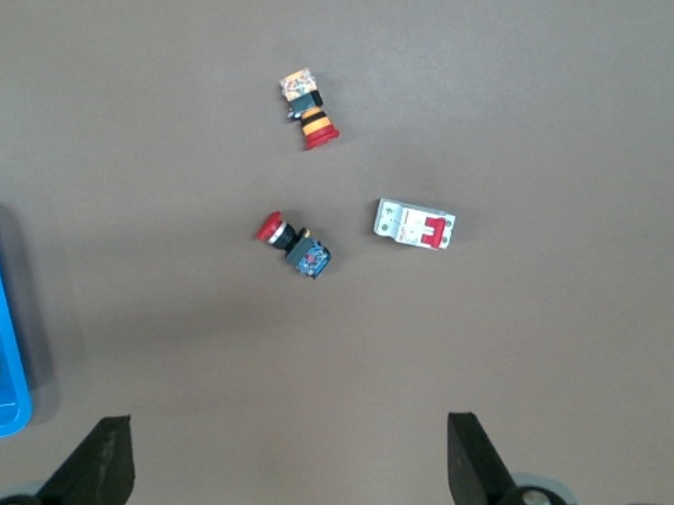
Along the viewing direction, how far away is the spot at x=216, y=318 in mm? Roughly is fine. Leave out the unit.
610
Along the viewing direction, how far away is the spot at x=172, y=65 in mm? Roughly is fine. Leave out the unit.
549
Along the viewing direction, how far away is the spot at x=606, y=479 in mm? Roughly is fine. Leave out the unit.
684
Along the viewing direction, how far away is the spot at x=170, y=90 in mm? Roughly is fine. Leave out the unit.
555
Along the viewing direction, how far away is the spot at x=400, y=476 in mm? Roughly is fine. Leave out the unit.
666
